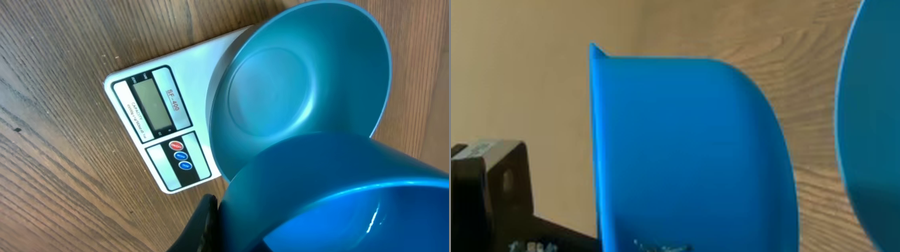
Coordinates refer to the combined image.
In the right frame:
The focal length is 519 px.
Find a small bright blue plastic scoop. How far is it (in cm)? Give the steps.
Location: (709, 187)
Edges: (597, 201), (795, 191)
Size in the image = √((795 − 597)² + (201 − 191)²) = 198 px
Physical size ≈ 4.6 cm
Depth = focal length × physical size ÷ size in the image = 519 × 4.6 ÷ 198 = 12.1 cm
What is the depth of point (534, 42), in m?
0.850
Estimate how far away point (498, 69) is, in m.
0.828
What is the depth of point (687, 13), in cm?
75.7
